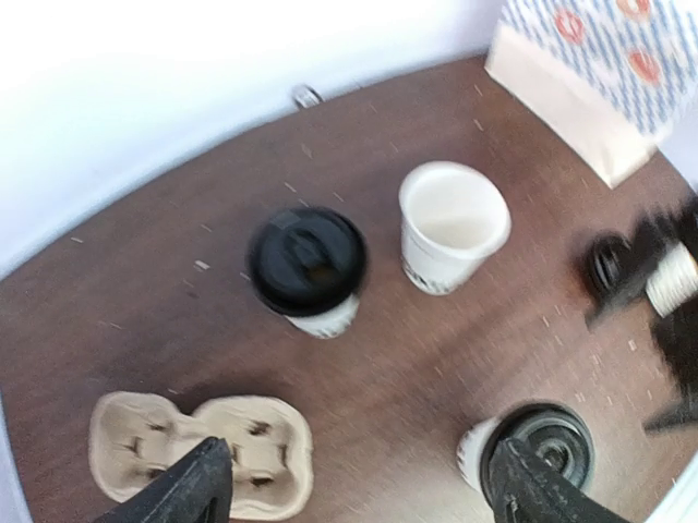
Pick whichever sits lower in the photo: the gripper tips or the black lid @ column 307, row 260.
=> the gripper tips
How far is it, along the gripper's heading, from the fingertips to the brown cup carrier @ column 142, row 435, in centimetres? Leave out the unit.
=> 14.4
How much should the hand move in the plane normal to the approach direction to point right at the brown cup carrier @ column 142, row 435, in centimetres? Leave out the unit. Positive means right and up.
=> [-22.3, -19.0]
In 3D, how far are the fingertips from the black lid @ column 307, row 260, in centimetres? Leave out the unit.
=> 17.6
